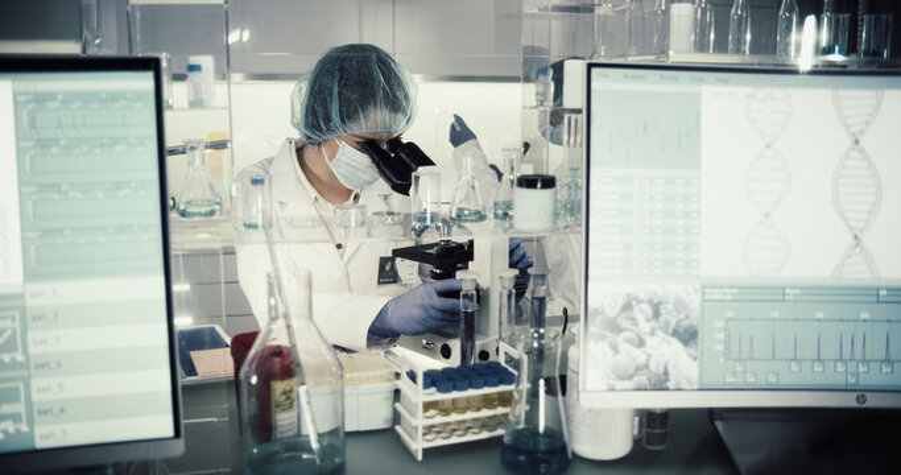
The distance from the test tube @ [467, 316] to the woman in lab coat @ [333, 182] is 70 cm.
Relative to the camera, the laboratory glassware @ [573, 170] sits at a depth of 157 cm.
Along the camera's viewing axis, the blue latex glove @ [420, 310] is 181 cm out.
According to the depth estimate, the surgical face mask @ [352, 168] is 208 cm from the camera.
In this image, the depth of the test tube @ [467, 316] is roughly 156 cm.
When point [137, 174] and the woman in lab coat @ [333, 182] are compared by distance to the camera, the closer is point [137, 174].
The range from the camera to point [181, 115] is 144 cm.
